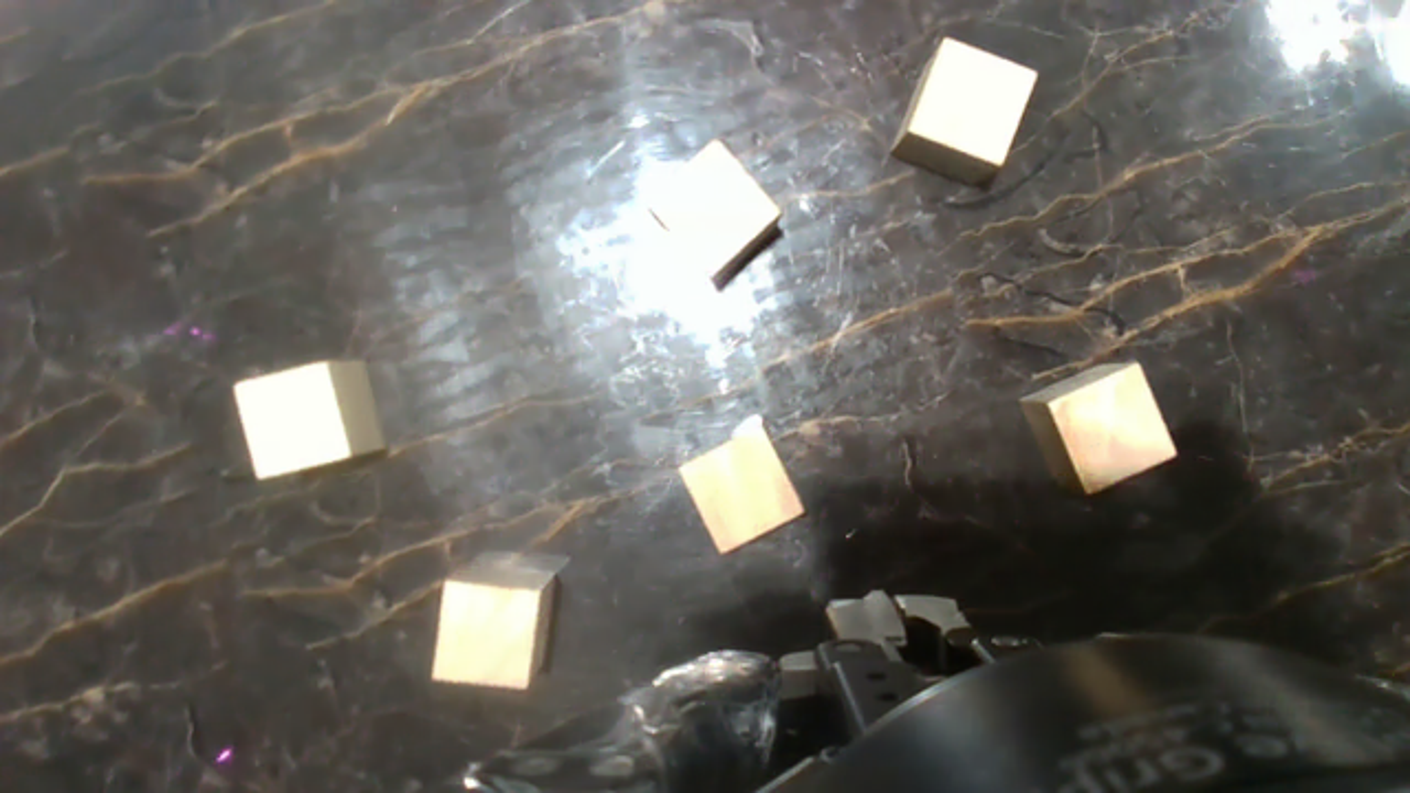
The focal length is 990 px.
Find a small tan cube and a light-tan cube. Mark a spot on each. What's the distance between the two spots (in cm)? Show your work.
Small tan cube: pixel (1093, 415), depth ≈ 30.0 cm
Light-tan cube: pixel (966, 109), depth ≈ 29.8 cm
Offset across the image ≈ 9.9 cm
Depth offset = 30.0 − 29.8 = 0.2 cm
Straight-line distance = √(offset across the image² + depth offset²) = √(9.9² + 0.2²) = 9.9 cm
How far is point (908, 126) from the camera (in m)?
0.30
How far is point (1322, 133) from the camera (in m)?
0.33
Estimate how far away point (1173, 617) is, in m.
0.33
